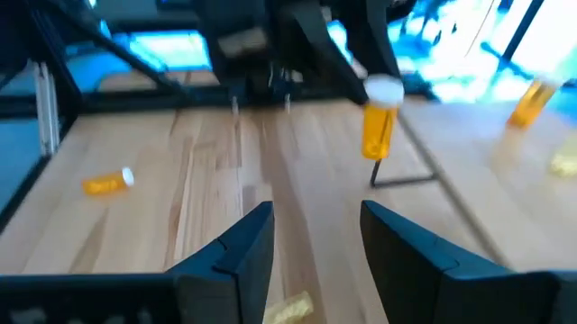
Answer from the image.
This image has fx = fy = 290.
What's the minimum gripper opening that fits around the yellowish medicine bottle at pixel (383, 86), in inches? 0.9 inches
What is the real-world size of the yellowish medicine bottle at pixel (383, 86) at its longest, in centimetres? 6.5 centimetres
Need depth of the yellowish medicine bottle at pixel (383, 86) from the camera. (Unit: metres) 0.204 metres
